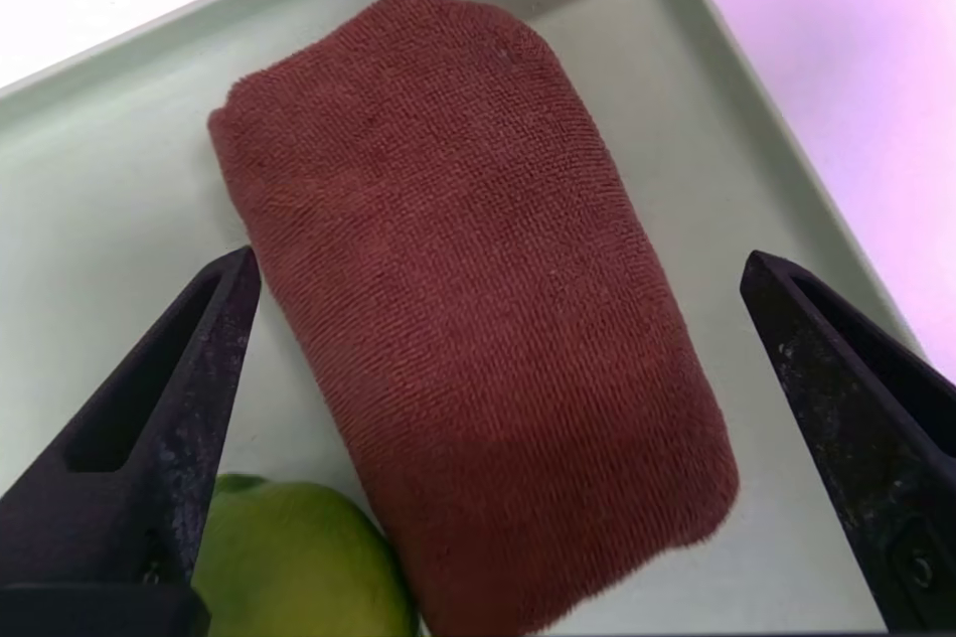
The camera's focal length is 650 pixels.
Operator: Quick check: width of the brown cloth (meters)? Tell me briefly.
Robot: 0.075 m, roughly.
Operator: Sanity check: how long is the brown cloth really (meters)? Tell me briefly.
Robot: Maybe 0.124 m.
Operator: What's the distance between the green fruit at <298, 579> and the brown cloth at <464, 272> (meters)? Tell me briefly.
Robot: Straight line: 0.063 m.
